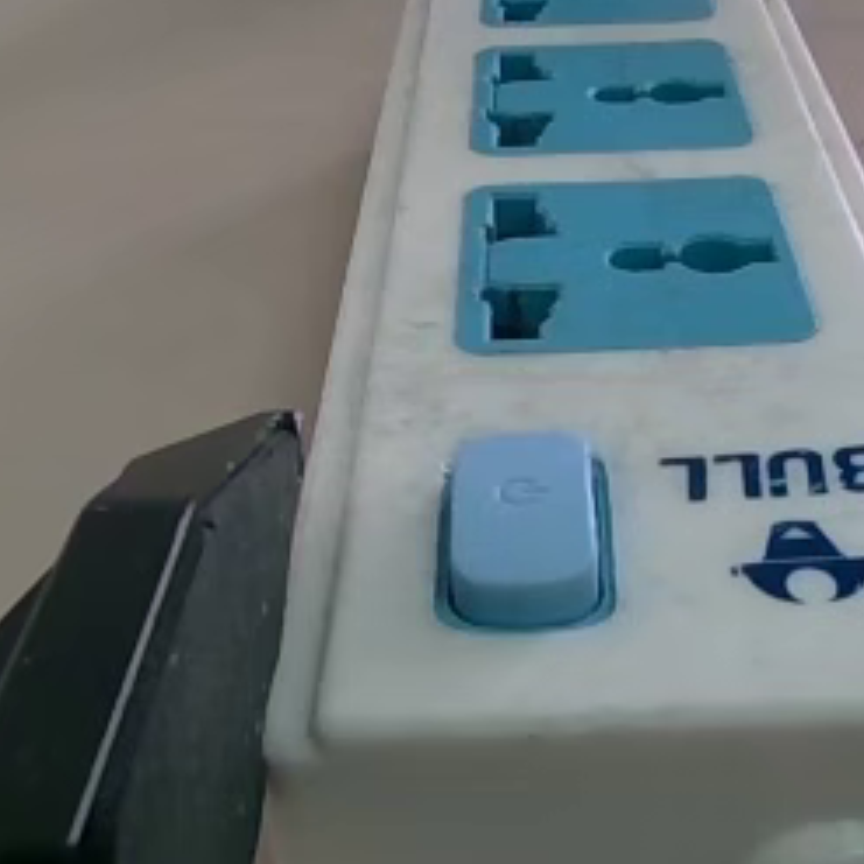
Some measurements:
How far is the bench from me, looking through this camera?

Not in frame.

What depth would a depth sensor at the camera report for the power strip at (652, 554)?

Approx. 10 centimeters.

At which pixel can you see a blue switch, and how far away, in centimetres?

(529, 533), 10 centimeters

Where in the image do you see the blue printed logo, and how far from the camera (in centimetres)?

(809, 540), 10 centimeters

